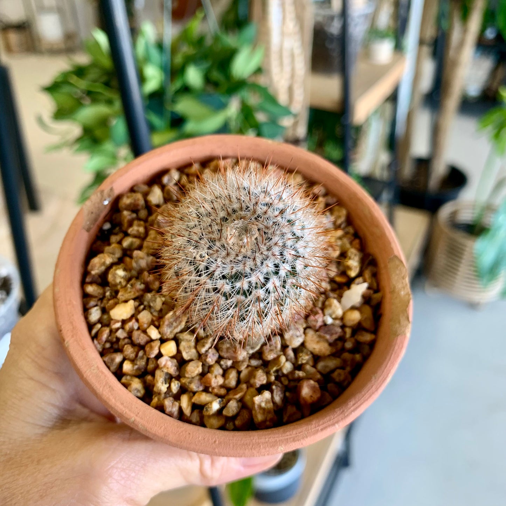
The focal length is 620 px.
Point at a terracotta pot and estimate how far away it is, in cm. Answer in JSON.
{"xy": [226, 438], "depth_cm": 20.0}
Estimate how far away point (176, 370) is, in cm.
21.6
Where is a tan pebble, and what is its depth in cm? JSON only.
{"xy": [263, 410], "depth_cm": 21.0}
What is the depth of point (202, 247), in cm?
20.5
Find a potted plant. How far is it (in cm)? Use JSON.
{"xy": [220, 322], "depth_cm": 20.9}
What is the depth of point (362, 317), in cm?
22.7
